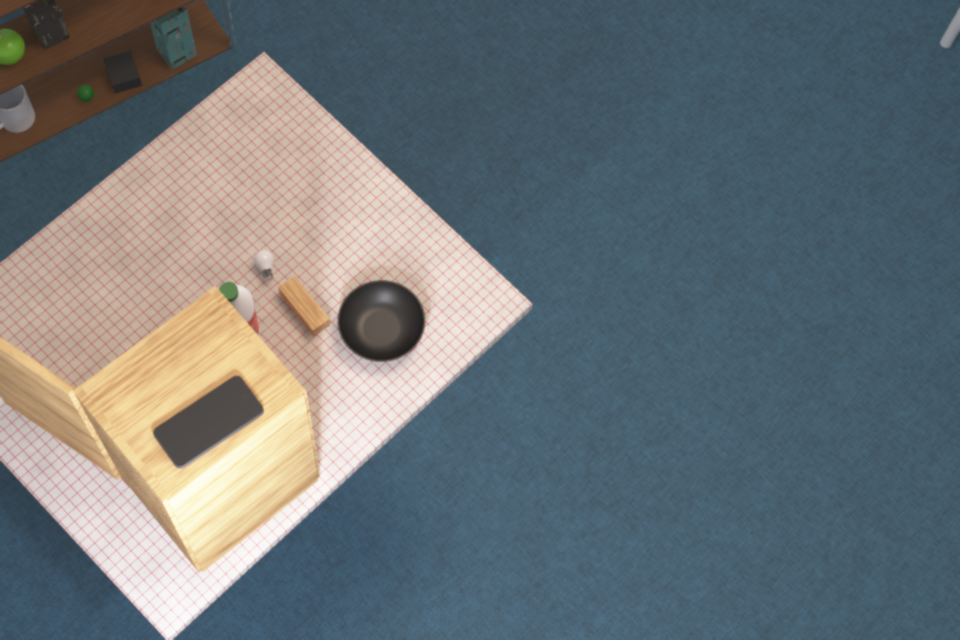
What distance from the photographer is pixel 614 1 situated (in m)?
4.109

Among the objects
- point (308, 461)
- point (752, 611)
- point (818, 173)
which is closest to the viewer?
point (308, 461)

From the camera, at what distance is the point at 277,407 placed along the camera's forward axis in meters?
2.290

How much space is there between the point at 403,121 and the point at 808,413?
117.5 cm

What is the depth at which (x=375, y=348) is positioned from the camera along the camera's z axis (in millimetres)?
2780

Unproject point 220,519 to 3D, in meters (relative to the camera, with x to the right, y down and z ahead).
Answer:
(-0.389, 0.299, 2.473)

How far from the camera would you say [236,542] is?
2.633m

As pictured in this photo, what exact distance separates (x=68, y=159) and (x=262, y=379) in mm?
1773

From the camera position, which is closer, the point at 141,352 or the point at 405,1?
the point at 141,352

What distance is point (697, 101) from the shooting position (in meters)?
4.015

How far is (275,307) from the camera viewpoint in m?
2.804

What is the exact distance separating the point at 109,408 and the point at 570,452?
61.98 inches

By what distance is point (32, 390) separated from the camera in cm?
243.8

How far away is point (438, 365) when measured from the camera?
277.8cm

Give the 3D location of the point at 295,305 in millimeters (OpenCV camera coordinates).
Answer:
(-310, -24, 2774)

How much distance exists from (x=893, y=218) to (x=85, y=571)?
2022 mm

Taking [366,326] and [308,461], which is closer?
[308,461]
